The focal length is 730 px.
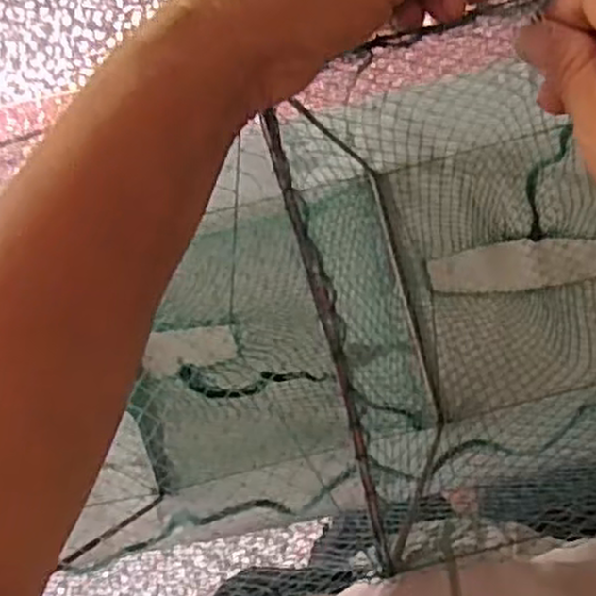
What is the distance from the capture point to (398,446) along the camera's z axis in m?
0.527

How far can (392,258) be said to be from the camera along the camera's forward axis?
533mm

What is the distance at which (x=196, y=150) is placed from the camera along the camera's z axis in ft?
0.788

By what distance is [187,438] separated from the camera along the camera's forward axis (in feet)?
1.898

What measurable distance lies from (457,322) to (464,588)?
271mm

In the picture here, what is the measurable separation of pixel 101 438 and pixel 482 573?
15.4 centimetres

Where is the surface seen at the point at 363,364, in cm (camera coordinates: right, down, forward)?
(5.0, 5.0, 54.0)

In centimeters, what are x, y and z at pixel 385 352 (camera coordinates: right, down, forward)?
(6.6, 4.1, 53.7)

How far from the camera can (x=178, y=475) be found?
0.580 meters

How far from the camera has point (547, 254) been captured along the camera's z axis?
507 millimetres

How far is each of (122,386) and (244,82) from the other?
10.7 cm

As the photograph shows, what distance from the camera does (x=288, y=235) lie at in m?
0.551

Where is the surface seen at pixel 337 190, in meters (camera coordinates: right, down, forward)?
(0.031, -0.078, 0.540)

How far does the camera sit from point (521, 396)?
0.513 meters

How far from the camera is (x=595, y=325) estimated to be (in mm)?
494

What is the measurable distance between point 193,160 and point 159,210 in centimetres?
2.0
